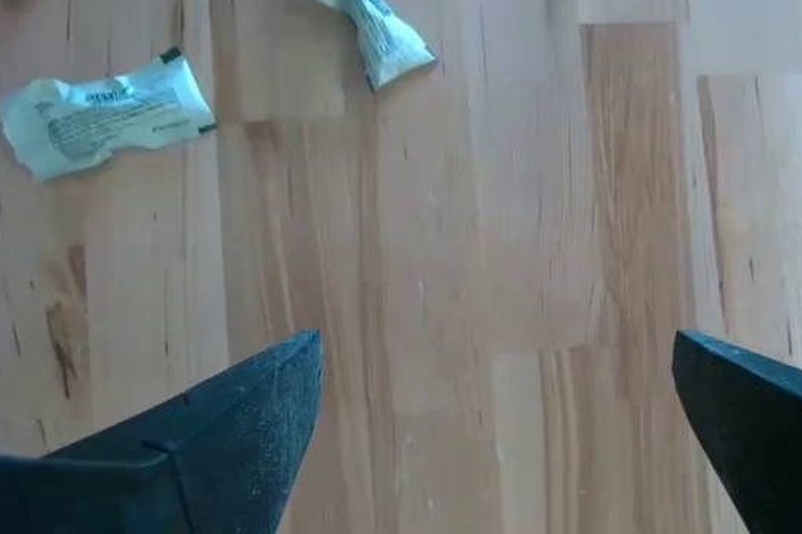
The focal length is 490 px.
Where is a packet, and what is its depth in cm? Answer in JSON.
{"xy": [142, 107], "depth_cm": 15.7}
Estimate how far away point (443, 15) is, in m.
0.177
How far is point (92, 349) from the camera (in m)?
0.159
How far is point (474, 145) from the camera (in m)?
0.175
